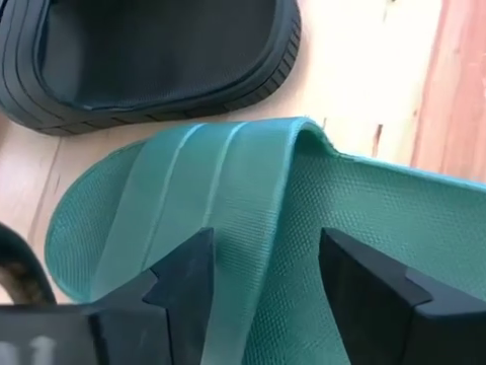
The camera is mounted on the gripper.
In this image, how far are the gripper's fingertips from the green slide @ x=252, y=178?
2.2 centimeters
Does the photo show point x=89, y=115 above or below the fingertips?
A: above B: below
A
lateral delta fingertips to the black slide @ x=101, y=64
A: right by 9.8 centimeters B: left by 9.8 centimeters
B
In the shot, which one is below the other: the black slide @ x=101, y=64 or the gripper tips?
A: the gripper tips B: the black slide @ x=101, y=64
A
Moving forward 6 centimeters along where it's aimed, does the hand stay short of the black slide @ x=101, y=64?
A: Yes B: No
A
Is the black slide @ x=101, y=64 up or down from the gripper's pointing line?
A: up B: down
A
